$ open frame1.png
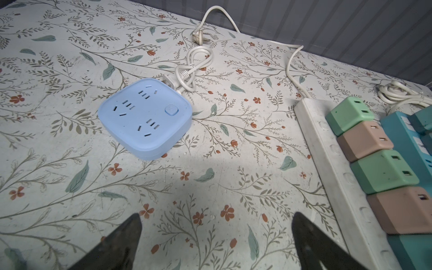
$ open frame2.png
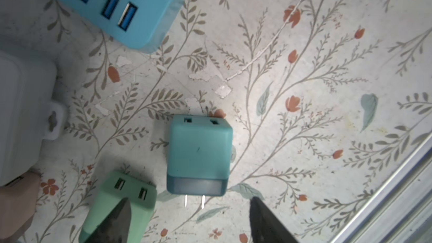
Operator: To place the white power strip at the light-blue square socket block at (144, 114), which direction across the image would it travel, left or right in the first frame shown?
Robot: left
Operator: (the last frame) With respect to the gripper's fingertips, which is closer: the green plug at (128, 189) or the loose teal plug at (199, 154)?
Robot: the loose teal plug
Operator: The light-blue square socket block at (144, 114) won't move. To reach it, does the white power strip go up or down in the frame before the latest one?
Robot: up
